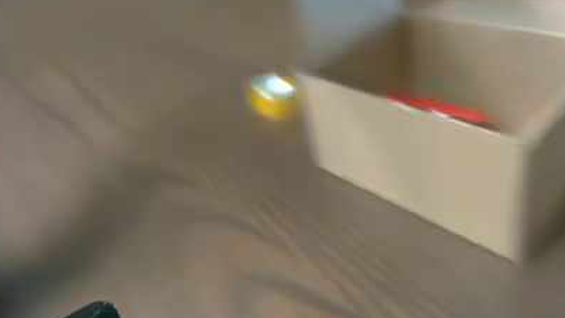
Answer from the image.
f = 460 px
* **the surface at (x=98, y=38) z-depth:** 91 cm
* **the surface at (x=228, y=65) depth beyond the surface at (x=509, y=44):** 32 cm
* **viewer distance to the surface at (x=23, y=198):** 51 cm
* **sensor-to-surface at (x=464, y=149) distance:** 26 cm
